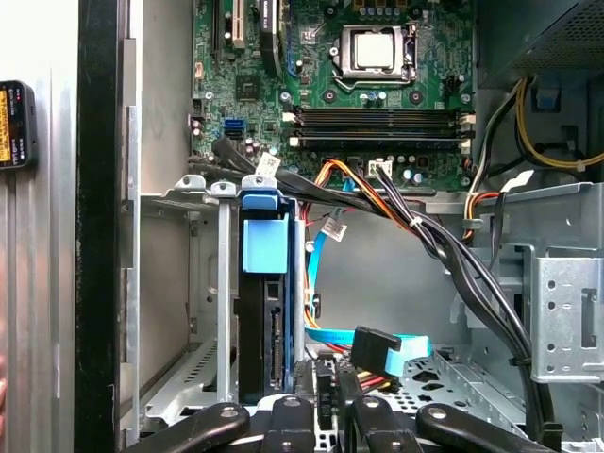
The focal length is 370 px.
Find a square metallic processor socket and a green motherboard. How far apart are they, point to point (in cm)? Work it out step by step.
Square metallic processor socket: pixel (374, 47), depth ≈ 31.9 cm
Green motherboard: pixel (296, 99), depth ≈ 32.4 cm
Gap in the image plane ≈ 8.0 cm
Depth gap = 32.4 - 31.9 = 0.5 cm
Straight-line distance = √(gap in the image plane² + depth gap²) = √(8.0² + 0.5²) = 8.0 cm
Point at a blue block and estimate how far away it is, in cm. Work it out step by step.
Location: (265, 236)
Edge pixels: (265, 220), (265, 273)
Apparent size = 273 - 220 = 53 px
Actual size ≈ 2.6 cm
Depth = focal length · actual size / apparent size = 370 · 2.6 / 53 = 18.2 cm
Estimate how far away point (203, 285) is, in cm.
33.7
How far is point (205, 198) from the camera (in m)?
0.210
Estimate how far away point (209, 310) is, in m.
0.336
